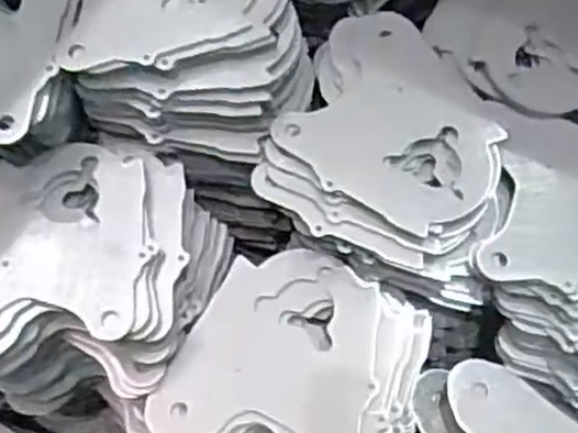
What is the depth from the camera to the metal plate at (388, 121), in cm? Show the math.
Opposite edges: (319, 47), (486, 201)
Real size parallel to the image plane ≈ 15.5 cm
Apparent size = √((486 - 319)² + (201 - 47)²) = 227 px
Focal length ≈ 800 px
Depth = focal length × real size / apparent size = 800 × 15.5 / 227 = 54.6 cm
